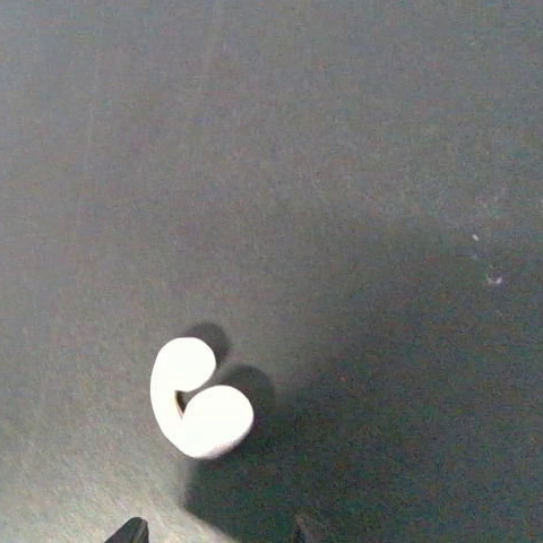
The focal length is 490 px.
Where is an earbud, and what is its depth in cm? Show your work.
Position in the image: (207, 429)
Edge pixels: (159, 353), (229, 449)
Apparent size = √((229 − 159)² + (449 − 353)²) = 119 px
Physical size ≈ 2.8 cm
Depth = focal length × physical size / apparent size = 490 × 2.8 / 119 = 11.5 cm
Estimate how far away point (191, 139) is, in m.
0.132
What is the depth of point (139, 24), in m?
0.143
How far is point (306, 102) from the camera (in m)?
0.122
